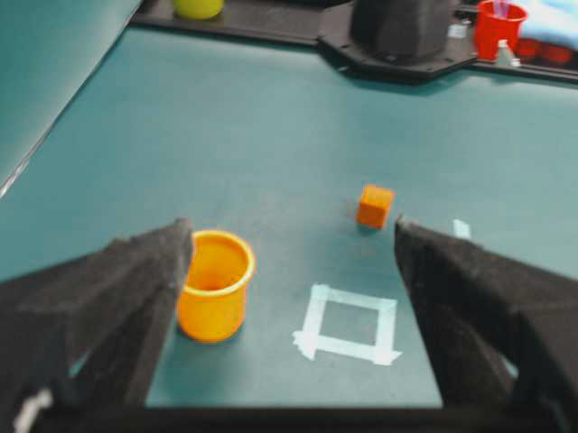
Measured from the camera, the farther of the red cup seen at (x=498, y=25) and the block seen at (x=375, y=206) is the red cup.
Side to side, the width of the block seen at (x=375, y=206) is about 27 millimetres.
